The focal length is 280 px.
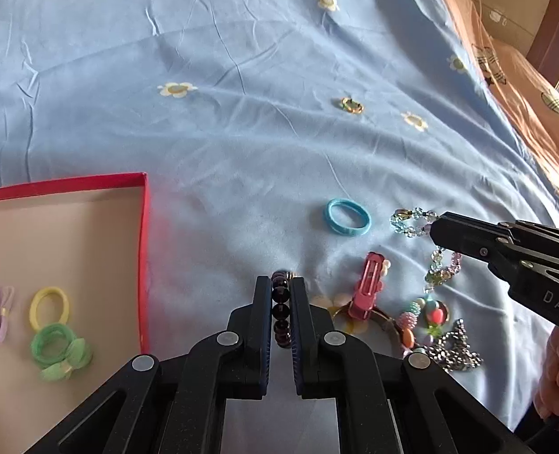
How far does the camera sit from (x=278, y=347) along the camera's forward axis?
0.16m

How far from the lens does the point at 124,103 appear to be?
26.1cm

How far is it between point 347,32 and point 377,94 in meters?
0.15

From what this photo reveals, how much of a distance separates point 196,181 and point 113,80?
21.7 cm

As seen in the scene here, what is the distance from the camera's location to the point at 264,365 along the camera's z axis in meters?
0.07

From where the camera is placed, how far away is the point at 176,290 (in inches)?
6.89

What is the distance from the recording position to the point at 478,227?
132mm

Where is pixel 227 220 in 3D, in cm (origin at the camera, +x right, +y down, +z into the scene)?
(-4.0, -0.5, 21.1)

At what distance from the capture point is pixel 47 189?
0.17 metres

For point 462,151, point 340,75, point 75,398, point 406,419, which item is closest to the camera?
point 406,419

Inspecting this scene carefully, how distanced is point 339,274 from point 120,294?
0.16 m

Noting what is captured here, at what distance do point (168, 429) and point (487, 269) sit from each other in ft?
0.92

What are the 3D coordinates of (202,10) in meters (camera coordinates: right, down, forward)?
(-0.116, -0.323, 0.305)

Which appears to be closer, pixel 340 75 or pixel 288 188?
pixel 288 188

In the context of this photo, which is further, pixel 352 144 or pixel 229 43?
pixel 229 43

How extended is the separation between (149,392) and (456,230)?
0.17 meters

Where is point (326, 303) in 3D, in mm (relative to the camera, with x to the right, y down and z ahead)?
(33, 54, 187)

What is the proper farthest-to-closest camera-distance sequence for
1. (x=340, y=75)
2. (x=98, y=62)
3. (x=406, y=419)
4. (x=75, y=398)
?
(x=340, y=75), (x=98, y=62), (x=75, y=398), (x=406, y=419)

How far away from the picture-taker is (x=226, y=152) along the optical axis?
0.762 feet

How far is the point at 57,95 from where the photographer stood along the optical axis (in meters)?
0.24

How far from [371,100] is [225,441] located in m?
0.43

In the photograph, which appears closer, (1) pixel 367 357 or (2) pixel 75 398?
(1) pixel 367 357

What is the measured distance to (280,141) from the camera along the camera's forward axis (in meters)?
0.25
